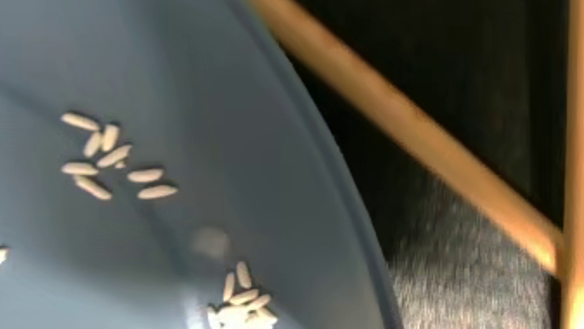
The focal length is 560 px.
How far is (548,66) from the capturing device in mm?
99

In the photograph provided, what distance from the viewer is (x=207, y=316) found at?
0.369ft

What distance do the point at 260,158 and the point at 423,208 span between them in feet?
0.108

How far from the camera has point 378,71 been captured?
10.6cm

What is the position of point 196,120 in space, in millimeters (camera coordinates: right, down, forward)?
(-16, -8, 105)

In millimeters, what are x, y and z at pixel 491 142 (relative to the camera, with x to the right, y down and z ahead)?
(38, -4, 103)

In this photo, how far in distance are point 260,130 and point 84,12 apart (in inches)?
1.40

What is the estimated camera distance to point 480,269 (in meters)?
0.109

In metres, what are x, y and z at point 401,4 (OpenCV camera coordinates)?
(0.020, -0.029, 0.103)

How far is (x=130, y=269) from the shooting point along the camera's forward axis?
114 mm

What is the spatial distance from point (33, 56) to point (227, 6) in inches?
1.40

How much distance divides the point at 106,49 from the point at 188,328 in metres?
0.054

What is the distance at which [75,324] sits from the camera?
0.118 meters

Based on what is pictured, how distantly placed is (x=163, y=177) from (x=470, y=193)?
0.057 metres

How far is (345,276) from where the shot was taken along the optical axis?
4.13 inches

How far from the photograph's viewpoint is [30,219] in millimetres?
116

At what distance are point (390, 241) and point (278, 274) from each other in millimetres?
23

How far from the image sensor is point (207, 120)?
0.344ft
